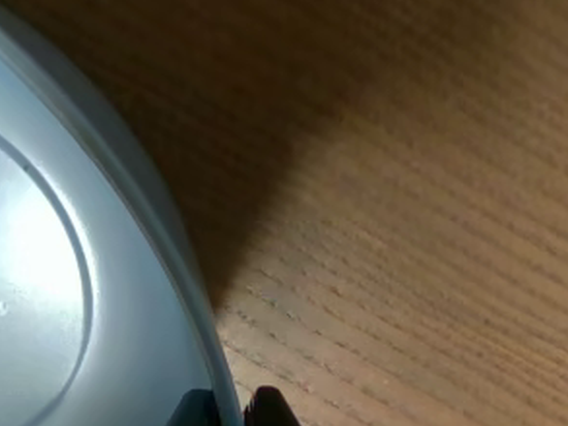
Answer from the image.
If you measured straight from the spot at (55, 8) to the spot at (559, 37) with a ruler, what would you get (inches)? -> Approximately 3.9 inches.
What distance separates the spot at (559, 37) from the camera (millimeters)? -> That's 129 millimeters.
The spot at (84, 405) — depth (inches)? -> The camera is 5.3 inches from the spot at (84, 405).
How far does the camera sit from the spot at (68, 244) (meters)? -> About 0.128 meters.
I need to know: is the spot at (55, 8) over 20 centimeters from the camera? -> No.
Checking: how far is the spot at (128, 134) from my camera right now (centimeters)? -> The camera is 12.7 centimeters from the spot at (128, 134).
